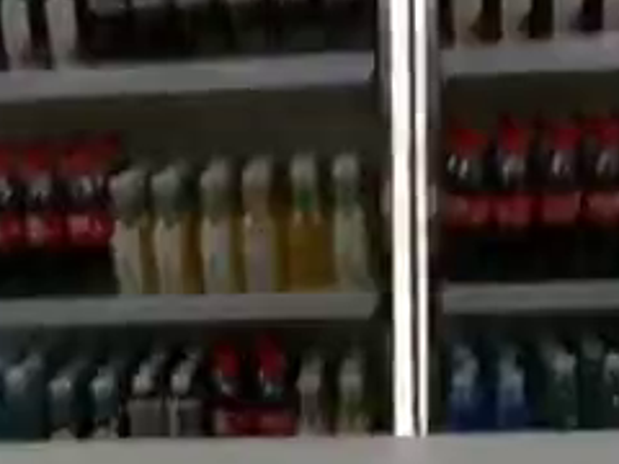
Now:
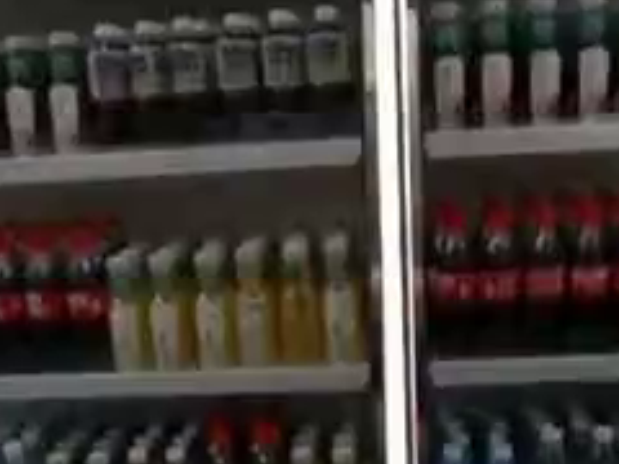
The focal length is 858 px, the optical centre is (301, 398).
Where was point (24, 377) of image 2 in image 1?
[26, 303]
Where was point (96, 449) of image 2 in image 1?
[100, 376]
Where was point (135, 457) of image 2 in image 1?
[139, 384]
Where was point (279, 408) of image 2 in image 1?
[285, 335]
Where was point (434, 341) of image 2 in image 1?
[446, 267]
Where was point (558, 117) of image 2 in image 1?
[580, 32]
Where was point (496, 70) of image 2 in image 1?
out of view
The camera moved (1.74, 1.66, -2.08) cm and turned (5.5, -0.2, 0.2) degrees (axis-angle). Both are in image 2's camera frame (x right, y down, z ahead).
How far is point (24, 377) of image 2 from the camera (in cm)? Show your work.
In image 1: (26, 303)
Lens distortion: small
With the camera's turn undone = (26, 303) rotated by (-5.5, 0.2, -0.2) degrees = (31, 387)
Disparity in y = 387 − 377 = 10 px
Pixels from centre = 387 − 398 = -11 px
Depth = (focal length × move down − pixels from centre × move ahead) ÷ disparity = (858 × 1.66 − (-11) × (-2.08)) ÷ 10 = (1424.28 − 22.88) ÷ 10 = 1401.4 ÷ 10 = 140.1 cm
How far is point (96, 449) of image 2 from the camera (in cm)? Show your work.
In image 1: (100, 376)
Lens distortion: small
With the camera's turn undone = (100, 376) rotated by (-5.5, 0.2, -0.2) degrees = (103, 459)
Disparity in y = 459 − 449 = 10 px
Pixels from centre = 459 − 398 = 61 px
Depth = (focal length × move down − pixels from centre × move ahead) ÷ disparity = (858 × 1.66 − 61 × (-2.08)) ÷ 10 = (1424.28 − (-126.88)) ÷ 10 = 1551.16 ÷ 10 = 155.1 cm
